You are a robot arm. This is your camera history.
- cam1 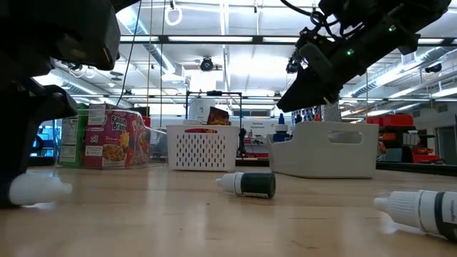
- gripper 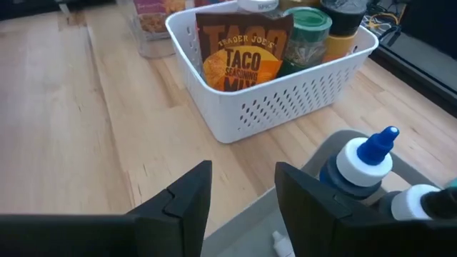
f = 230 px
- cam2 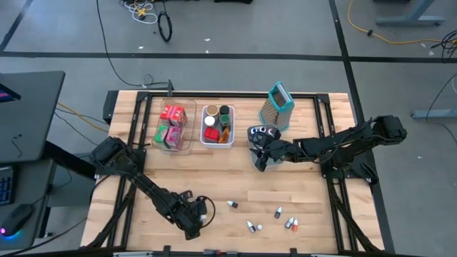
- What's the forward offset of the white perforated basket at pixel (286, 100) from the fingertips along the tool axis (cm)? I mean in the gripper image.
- Around 13.0 centimeters to go.
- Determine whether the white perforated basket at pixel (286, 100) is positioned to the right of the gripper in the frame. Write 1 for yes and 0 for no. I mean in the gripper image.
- 1
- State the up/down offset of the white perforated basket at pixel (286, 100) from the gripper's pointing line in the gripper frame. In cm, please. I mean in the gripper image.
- Approximately 0.2 centimeters up.
